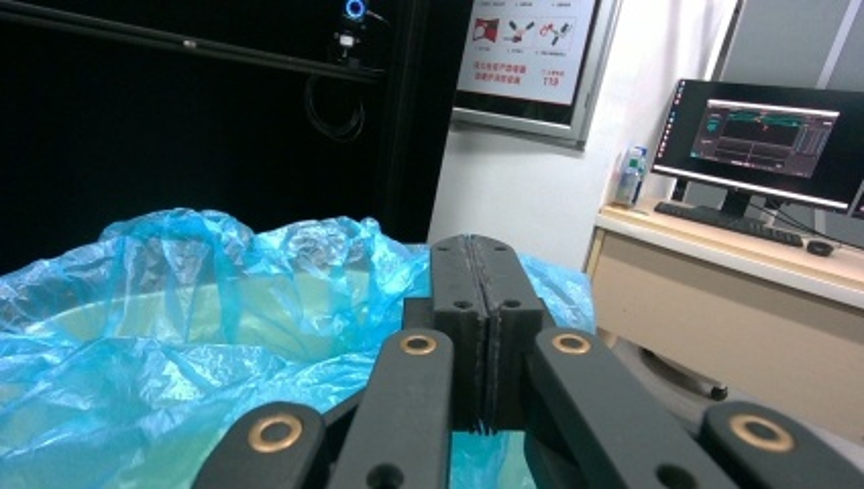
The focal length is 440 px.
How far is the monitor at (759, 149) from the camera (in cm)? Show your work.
Real span ≈ 35.5 cm
Opposite edges: (756, 194), (764, 86)
Apparent span = sqrt((764 - 756)^2 + (194 - 86)^2) = 108 px
Distance from the camera = focal length * real span / apparent span = 440 * 35.5 / 108 = 144.6 cm
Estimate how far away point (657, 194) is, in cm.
190.1
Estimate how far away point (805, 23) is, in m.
1.64
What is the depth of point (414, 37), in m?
1.51
